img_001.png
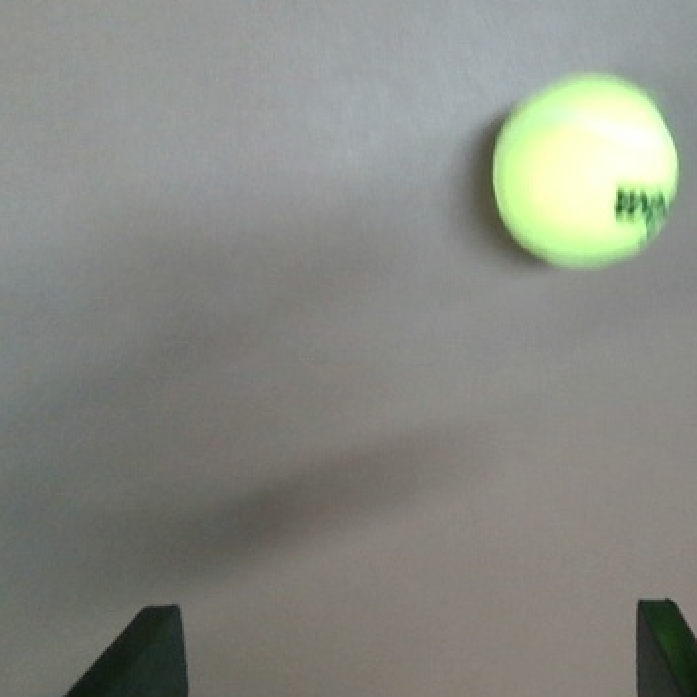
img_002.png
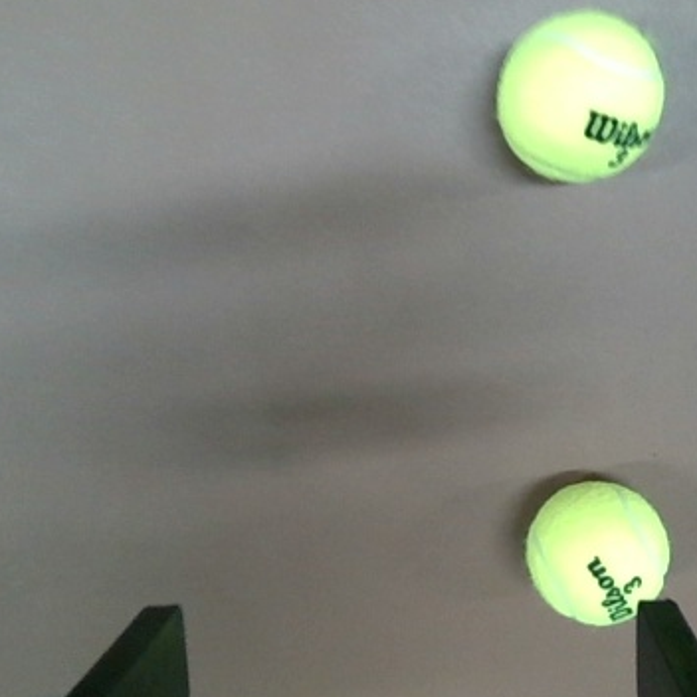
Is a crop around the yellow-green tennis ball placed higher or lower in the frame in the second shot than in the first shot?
lower

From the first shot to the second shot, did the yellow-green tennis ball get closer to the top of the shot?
no

